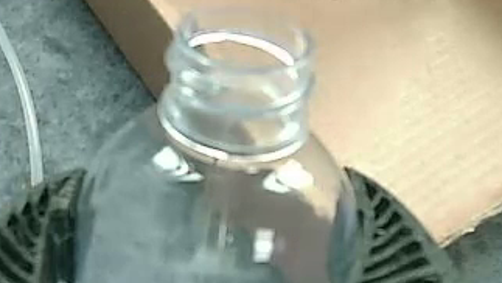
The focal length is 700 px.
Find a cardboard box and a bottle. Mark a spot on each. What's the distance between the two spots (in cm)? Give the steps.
Cardboard box: pixel (467, 83), depth ≈ 24.4 cm
Bottle: pixel (218, 223), depth ≈ 9.8 cm
Offset in the image plane ≈ 9.7 cm
Depth offset = 24.4 - 9.8 = 14.6 cm
Distance = √(offset in the image plane² + depth offset²) = √(9.7² + 14.6²) = 17.5 cm
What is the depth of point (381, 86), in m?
0.240
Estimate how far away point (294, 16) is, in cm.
25.4
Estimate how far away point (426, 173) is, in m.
0.221
